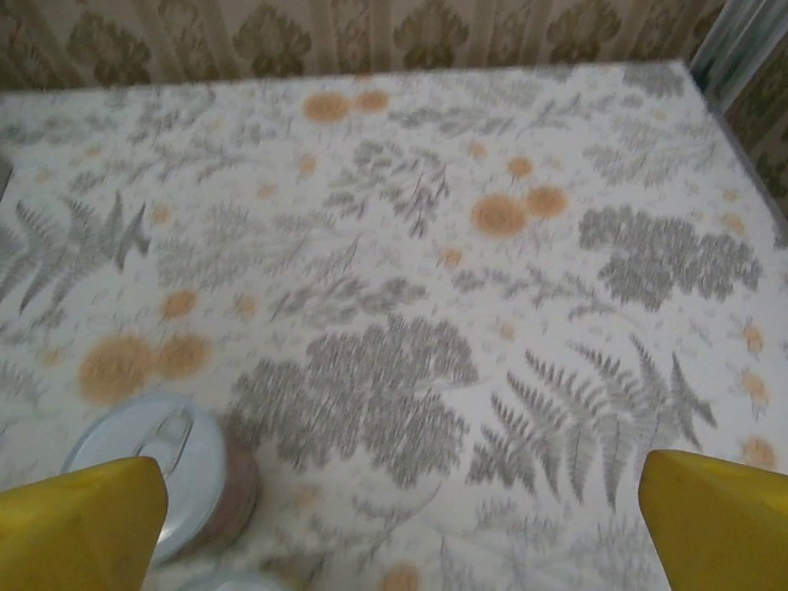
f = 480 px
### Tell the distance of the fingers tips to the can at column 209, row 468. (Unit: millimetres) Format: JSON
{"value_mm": 156}

